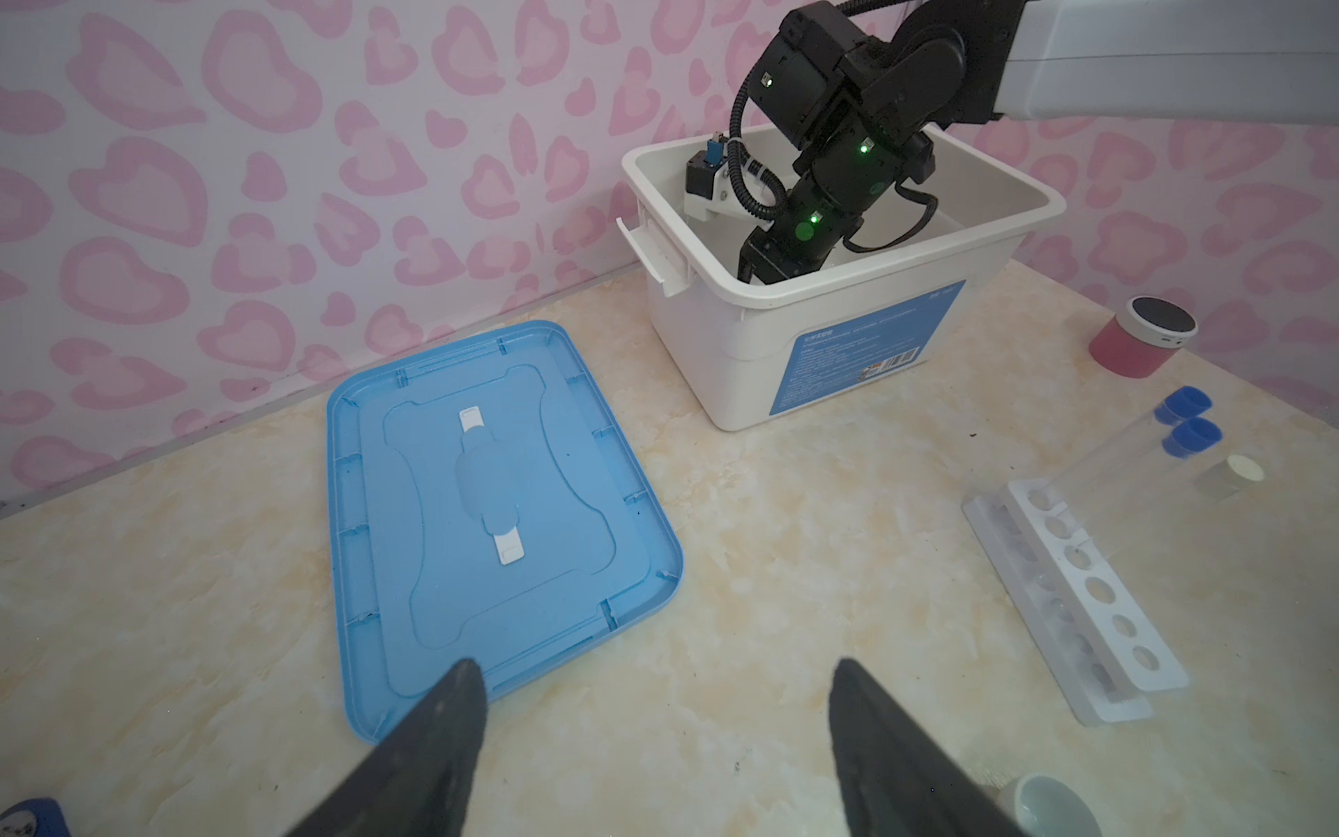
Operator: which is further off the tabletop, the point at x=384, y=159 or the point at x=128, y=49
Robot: the point at x=128, y=49
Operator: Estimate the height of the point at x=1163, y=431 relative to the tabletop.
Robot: 15.1 cm
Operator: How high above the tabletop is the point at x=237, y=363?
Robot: 3.4 cm
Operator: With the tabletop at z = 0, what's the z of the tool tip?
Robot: 25.5 cm
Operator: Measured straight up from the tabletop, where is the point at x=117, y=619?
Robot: 0.0 cm
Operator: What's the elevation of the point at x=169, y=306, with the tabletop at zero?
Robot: 10.3 cm
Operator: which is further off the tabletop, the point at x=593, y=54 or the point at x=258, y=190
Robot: the point at x=593, y=54
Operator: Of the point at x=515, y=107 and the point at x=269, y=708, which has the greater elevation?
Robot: the point at x=515, y=107
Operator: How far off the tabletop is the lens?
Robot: 35.9 cm
